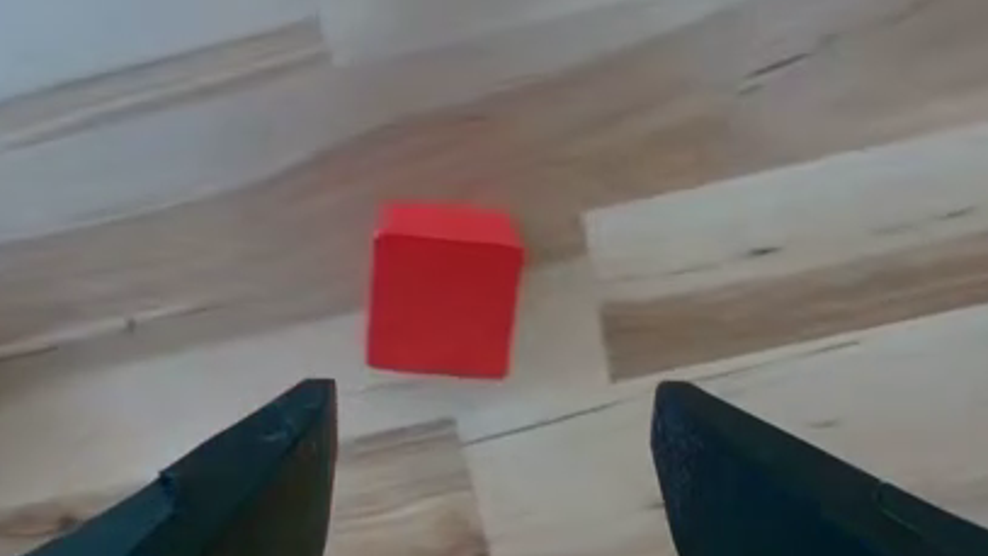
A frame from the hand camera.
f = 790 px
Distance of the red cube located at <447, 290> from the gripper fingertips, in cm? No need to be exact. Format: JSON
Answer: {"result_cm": 5}
